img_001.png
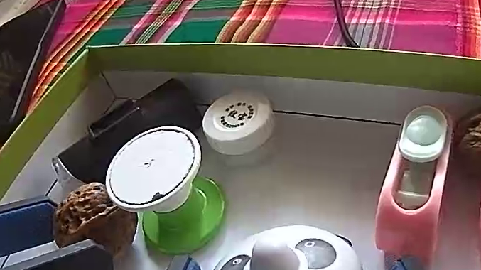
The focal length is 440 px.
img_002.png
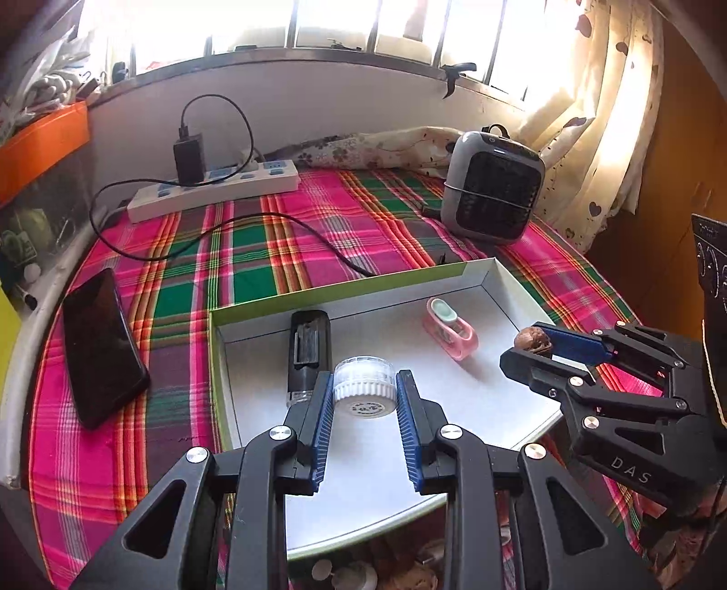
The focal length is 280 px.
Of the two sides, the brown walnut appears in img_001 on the left.
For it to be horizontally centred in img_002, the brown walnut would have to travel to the left.
